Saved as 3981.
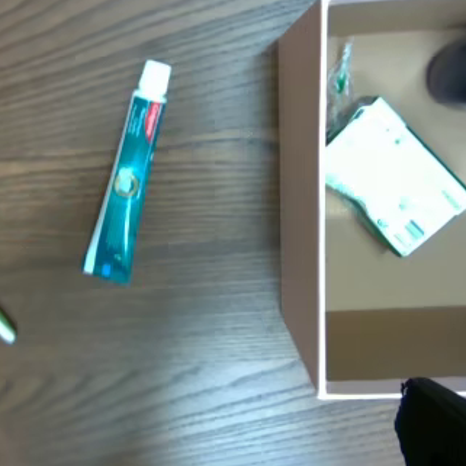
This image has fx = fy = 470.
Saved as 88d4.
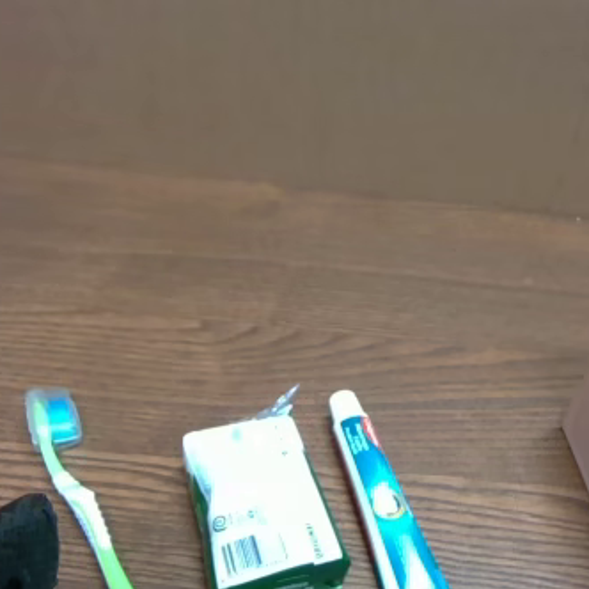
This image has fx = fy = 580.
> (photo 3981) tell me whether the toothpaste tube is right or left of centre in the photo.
Left.
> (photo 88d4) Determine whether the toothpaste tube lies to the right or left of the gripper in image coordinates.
Right.
